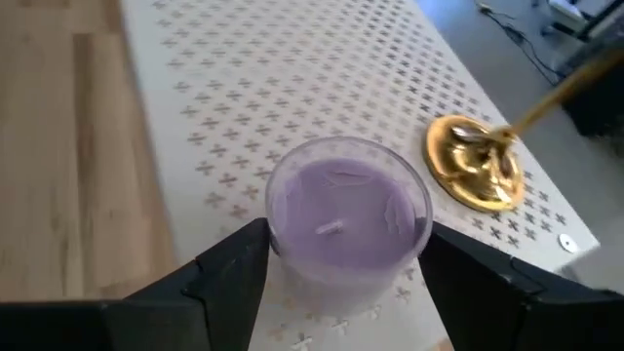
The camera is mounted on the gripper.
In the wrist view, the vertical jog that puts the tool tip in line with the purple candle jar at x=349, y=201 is 1 cm up.
